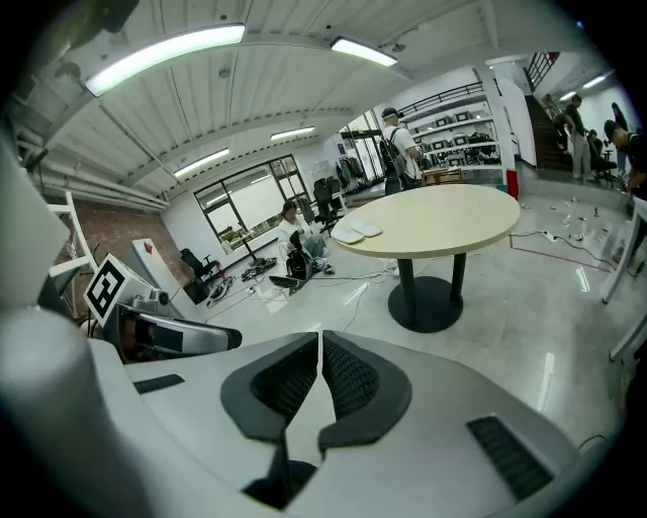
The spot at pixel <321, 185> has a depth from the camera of 110.4 in.
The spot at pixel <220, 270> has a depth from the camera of 161.1 in.
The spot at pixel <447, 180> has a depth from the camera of 92.2 in.
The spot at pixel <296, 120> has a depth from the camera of 112.6 in.
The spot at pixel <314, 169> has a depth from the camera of 188.6 in.
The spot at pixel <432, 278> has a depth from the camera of 45.3 in.
